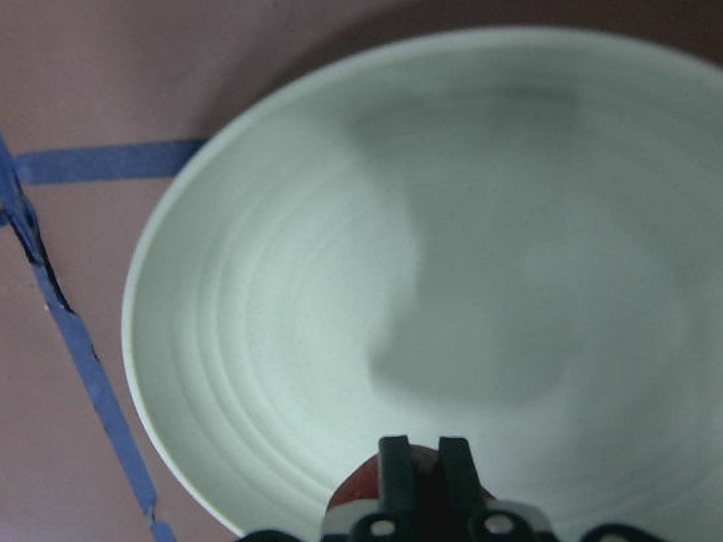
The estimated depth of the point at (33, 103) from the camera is 16.5 cm.
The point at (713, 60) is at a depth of 13.6 cm.
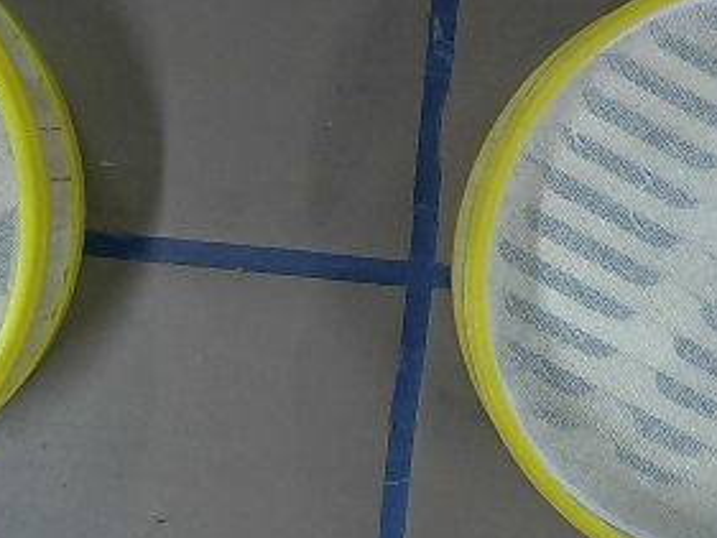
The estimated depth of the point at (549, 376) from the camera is 44.3 cm.
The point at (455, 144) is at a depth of 46.0 cm.
